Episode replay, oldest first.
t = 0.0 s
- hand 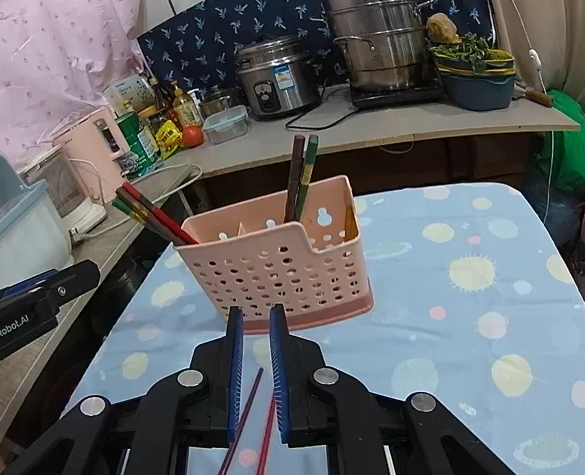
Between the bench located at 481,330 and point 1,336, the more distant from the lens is the bench located at 481,330.
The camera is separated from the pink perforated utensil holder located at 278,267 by 12 inches.
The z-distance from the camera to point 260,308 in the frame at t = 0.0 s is 14 inches.
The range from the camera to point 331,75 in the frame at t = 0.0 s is 45 inches.
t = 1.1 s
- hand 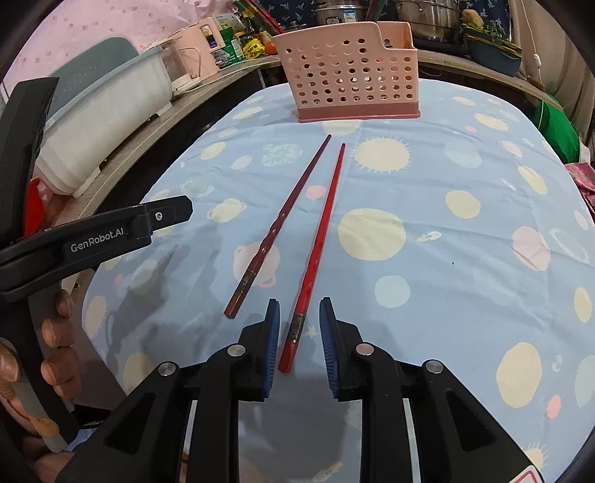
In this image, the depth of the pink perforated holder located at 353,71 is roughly 9 inches.
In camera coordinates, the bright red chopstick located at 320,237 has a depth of 7 inches.
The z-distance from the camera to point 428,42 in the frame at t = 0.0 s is 31 inches.
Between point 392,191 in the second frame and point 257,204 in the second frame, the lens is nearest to point 392,191 in the second frame.
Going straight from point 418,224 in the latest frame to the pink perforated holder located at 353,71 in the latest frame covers 9 inches.
